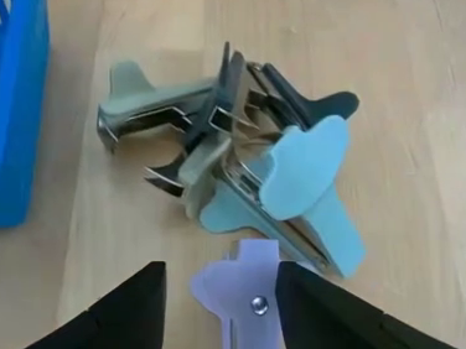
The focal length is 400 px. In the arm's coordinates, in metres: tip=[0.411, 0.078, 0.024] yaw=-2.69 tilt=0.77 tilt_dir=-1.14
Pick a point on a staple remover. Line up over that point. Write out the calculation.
Staple remover: pixel (244, 342)
Where the gripper would land: (220, 279)
Gap right in the image ≈ 0.005 m
Gap up in the image ≈ -0.017 m
Image right, in the arm's axes = (cos(yaw), sin(yaw)) = (cos(-2.69), sin(-2.69)) = (-0.900, -0.436)
Image up, in the arm's axes = (-sin(yaw), cos(yaw)) = (0.436, -0.900)
Move = gap right × image right + gap up × image up = 0.005 × (-0.900, -0.436) + (-0.017) × (0.436, -0.900) = (-0.012, 0.013) m
Target = tip + move = (0.411, 0.078) + (-0.012, 0.013) = (0.399, 0.091) m
Distance to move = √((-0.012)² + 0.013²) = 0.018 m
Lined up before moving (within 0.02 m)? 0.018 < 0.02, so yes
